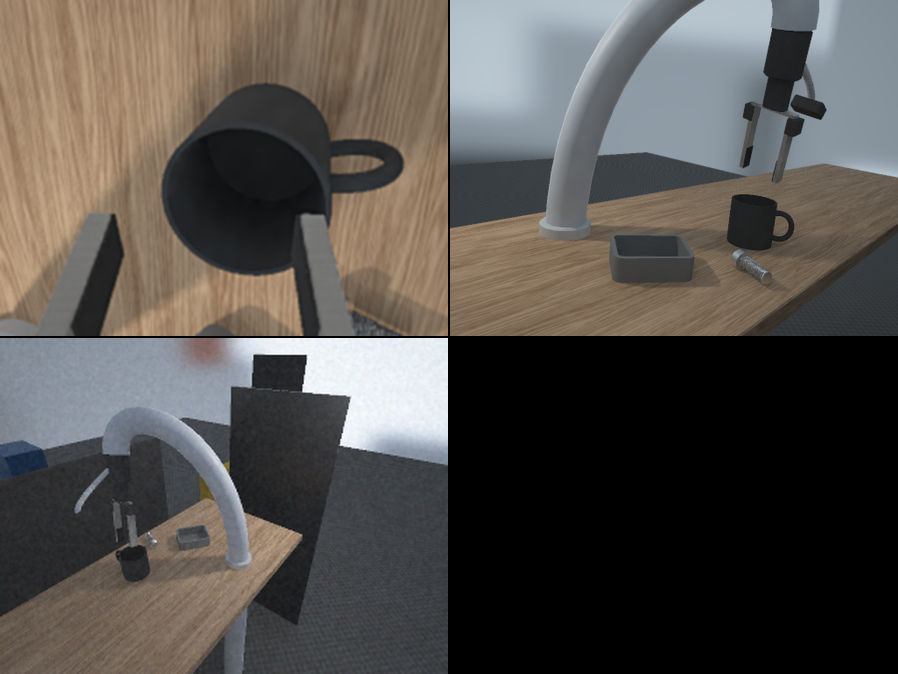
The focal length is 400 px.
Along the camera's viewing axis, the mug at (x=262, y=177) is 272 millimeters out.
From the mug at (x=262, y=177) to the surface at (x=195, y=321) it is 154 millimeters.
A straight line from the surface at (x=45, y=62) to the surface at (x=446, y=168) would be 276 millimeters long.
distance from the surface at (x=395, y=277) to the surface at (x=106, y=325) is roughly 257 millimeters
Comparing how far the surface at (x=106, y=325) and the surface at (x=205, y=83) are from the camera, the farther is the surface at (x=106, y=325).
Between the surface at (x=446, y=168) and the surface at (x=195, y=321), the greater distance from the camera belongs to the surface at (x=195, y=321).
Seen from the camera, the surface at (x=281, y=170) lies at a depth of 267 millimeters.
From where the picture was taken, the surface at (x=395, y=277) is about 284 millimeters away.
